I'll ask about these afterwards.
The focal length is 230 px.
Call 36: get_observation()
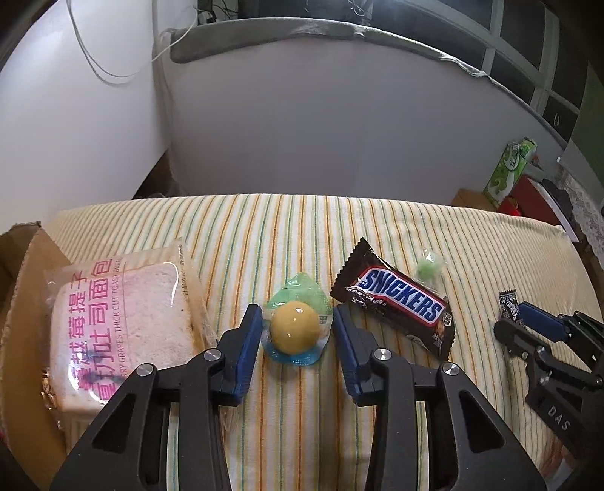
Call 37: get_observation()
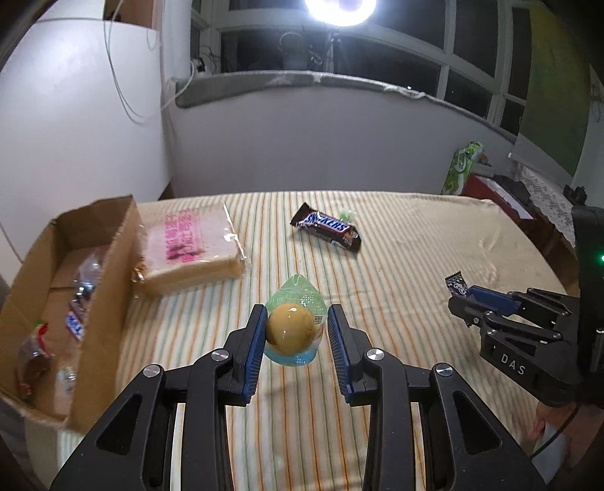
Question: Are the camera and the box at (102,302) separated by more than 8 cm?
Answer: yes

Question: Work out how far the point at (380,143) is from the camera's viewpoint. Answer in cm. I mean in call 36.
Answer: Somewhere near 56.7 cm.

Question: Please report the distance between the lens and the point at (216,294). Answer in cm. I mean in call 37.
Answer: 20.6 cm from the camera.

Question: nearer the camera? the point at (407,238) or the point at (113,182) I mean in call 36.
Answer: I'd say the point at (407,238).

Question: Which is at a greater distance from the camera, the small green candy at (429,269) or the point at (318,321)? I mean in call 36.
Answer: The small green candy at (429,269) is deeper.

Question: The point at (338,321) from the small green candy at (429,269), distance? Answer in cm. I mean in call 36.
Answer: Somewhere around 8.9 cm.

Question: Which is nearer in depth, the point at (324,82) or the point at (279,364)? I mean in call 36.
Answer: The point at (279,364) is closer to the camera.

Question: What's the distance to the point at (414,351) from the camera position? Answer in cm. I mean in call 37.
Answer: Close to 16.8 cm.

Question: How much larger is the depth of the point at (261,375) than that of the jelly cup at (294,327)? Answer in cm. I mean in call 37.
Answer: By about 4.7 cm.

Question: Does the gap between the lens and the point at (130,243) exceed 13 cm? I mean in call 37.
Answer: yes

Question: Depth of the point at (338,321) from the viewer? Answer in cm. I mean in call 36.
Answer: The camera is 10.3 cm from the point at (338,321).

